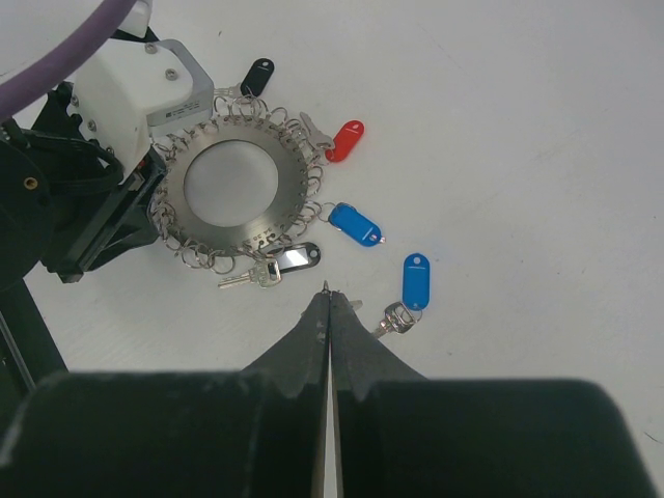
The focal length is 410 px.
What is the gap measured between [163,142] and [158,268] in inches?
4.73

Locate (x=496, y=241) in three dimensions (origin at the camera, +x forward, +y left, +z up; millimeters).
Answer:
(350, -141, 11)

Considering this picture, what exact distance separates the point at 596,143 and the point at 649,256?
4.46 inches

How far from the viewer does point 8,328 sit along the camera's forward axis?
1.104ft

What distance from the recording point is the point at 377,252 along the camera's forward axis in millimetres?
348

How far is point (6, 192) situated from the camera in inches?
6.85

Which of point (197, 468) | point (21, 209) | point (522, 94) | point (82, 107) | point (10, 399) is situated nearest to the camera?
point (197, 468)

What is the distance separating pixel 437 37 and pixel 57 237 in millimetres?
382

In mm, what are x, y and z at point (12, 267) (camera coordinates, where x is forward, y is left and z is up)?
(187, 150, -6)

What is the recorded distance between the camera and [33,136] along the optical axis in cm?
19.0

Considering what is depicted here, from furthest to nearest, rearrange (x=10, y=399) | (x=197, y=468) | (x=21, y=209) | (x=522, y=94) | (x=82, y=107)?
(x=522, y=94) > (x=10, y=399) > (x=82, y=107) > (x=21, y=209) > (x=197, y=468)

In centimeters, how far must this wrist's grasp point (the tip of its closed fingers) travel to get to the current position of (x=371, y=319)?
18.9

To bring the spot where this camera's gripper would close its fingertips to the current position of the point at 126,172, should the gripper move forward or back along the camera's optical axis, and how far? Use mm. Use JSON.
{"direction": "forward", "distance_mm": 66}

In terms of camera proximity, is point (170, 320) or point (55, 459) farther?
point (170, 320)

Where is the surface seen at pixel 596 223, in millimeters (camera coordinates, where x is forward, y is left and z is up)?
(354, -232, 27)

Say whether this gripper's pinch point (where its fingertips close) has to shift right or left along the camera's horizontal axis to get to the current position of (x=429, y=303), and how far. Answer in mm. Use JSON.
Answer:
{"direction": "right", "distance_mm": 81}

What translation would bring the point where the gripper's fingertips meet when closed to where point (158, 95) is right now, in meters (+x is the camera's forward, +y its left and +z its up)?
(0.047, 0.084, 0.095)

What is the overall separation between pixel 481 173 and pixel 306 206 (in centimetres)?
16.2

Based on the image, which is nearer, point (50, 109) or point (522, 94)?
point (50, 109)

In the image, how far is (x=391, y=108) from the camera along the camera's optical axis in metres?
0.386

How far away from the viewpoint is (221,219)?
35.7 centimetres

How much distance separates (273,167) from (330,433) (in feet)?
1.014

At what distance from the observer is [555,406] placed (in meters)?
0.032

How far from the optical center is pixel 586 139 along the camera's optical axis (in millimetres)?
376

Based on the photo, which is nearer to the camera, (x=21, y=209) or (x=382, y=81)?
(x=21, y=209)

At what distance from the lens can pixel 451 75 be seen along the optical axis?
15.62 inches

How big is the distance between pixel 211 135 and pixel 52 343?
0.225 m
